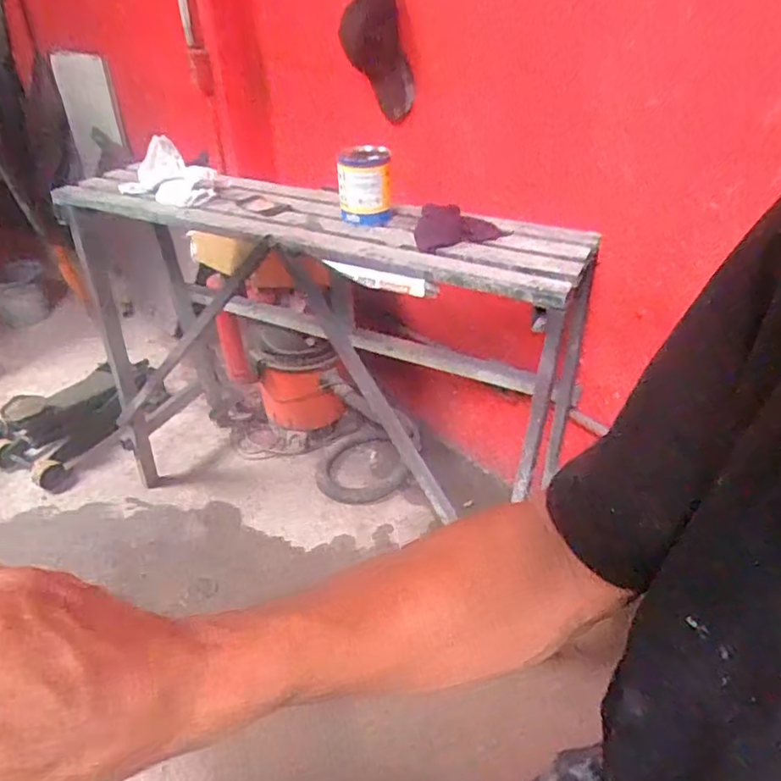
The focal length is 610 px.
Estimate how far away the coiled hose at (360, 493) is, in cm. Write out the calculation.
Edges: (317, 486), (389, 440)
Physical size: about 26.8 cm
Apparent size = sqrt((389 - 317)^2 + (486 - 440)^2) = 85 px
Depth = focal length * physical size / apparent size = 610 * 26.8 / 85 = 192.3 cm
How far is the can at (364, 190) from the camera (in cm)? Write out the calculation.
Edges: (364, 145), (366, 226)
Physical size: about 16.9 cm
Apparent size = sqrt((366 - 364)^2 + (226 - 145)^2) = 81 px
Depth = focal length * physical size / apparent size = 610 * 16.9 / 81 = 127.3 cm
